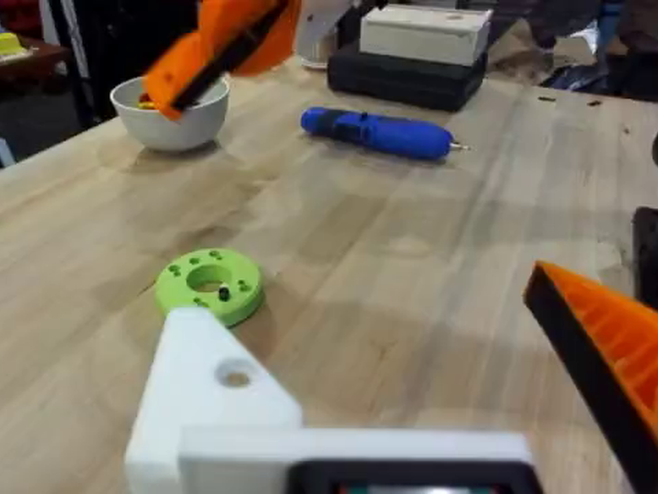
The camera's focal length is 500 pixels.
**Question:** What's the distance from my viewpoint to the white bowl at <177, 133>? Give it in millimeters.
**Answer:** about 613 mm

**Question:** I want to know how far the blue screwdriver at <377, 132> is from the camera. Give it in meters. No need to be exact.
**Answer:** about 0.64 m

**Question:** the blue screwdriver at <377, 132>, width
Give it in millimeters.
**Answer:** about 45 mm

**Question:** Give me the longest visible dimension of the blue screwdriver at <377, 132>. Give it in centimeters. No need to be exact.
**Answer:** about 21 cm

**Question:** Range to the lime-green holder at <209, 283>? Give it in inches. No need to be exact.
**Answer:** about 17 in

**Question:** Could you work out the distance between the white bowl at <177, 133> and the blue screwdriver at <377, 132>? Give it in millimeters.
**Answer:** about 252 mm

